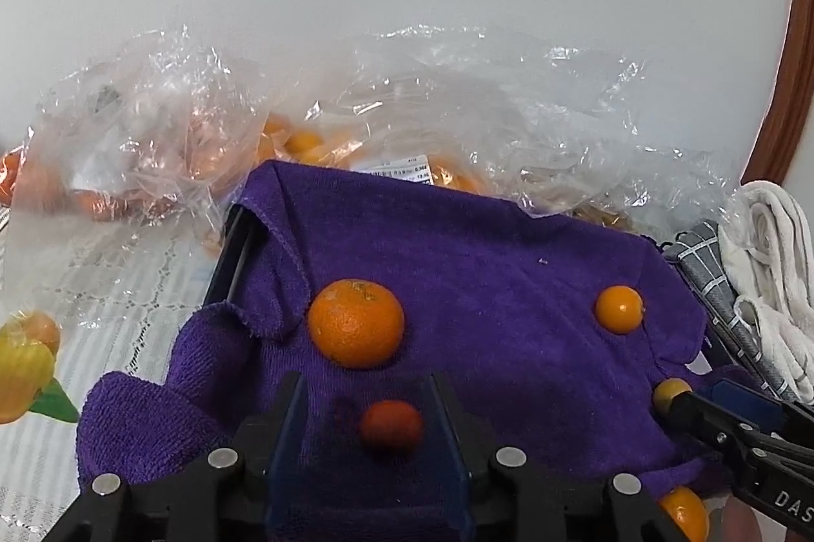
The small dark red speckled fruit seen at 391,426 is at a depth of 13.4 centimetres.
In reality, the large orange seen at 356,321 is 4.0 centimetres wide.
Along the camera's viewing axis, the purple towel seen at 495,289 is 23.7 centimetres out.
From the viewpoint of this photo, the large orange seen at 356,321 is 15.8 centimetres away.
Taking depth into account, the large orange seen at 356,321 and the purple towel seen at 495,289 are 11.6 centimetres apart.
